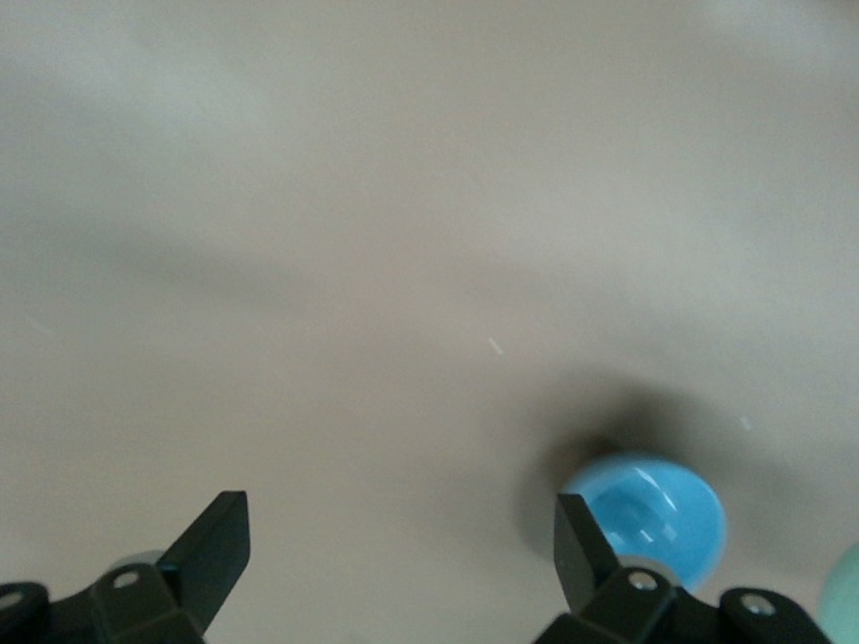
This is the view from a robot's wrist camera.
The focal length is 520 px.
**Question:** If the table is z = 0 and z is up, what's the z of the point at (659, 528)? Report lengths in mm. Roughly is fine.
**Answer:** Approximately 37 mm

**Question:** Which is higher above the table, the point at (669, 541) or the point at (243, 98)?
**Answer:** The point at (669, 541)

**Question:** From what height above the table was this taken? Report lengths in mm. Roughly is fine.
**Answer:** Approximately 386 mm

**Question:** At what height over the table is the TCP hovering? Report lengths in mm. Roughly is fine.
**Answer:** Approximately 243 mm

